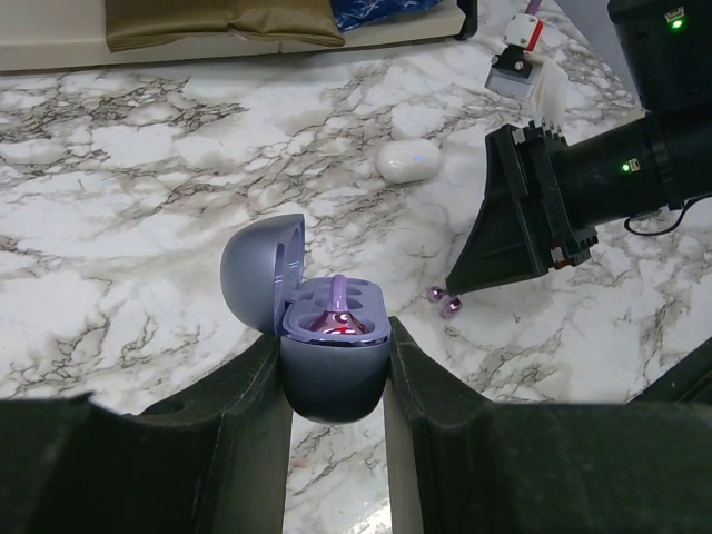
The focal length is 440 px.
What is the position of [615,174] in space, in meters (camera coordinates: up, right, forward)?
(0.058, 0.153, 0.257)

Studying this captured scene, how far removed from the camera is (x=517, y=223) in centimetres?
29.1

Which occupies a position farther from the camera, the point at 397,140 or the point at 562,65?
the point at 562,65

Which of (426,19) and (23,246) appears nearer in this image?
(23,246)

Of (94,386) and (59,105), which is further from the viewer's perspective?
(59,105)

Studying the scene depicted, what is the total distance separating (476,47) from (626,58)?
366mm

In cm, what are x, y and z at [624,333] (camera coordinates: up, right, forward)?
(-5.8, 25.5, 41.4)

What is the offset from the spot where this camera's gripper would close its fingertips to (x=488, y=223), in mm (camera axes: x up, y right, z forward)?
(53, 97, 156)

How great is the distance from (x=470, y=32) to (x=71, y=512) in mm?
605

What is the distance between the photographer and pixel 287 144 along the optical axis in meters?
0.385

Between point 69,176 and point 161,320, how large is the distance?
0.129 metres

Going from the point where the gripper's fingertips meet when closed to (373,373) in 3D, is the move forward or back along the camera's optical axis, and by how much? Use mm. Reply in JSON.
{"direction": "back", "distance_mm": 55}

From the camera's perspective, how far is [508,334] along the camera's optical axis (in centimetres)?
37.1

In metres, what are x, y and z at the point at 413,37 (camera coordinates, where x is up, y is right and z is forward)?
(0.265, 0.061, 0.488)

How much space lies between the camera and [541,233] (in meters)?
0.285

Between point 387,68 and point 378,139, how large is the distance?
0.354 feet

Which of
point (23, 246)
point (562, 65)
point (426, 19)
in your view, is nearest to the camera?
point (23, 246)

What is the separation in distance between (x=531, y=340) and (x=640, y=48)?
0.234m

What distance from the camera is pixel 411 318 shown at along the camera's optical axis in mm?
348

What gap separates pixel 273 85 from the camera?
1.345 feet

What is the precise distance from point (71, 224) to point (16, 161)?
63mm

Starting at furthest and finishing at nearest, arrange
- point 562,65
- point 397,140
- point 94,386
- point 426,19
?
point 562,65 → point 426,19 → point 397,140 → point 94,386

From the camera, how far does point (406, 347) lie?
11.4cm

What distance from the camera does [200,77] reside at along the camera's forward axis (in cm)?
38.6

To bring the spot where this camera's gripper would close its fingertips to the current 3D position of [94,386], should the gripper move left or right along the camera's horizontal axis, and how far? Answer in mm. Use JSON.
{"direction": "left", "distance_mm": 153}

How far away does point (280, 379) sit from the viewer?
0.297 ft

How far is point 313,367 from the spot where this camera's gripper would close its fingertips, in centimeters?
5.2
